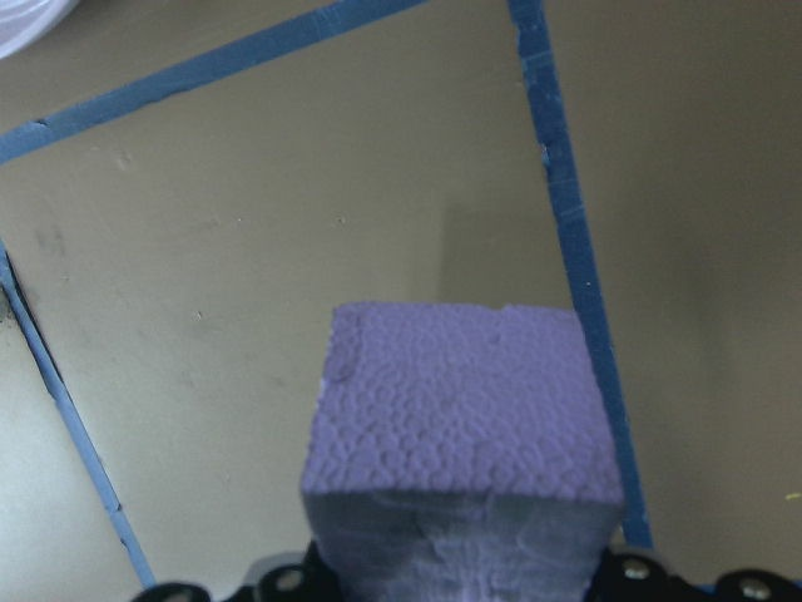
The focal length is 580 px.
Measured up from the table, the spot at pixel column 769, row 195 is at 0.0cm.
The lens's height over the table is 19.5cm.
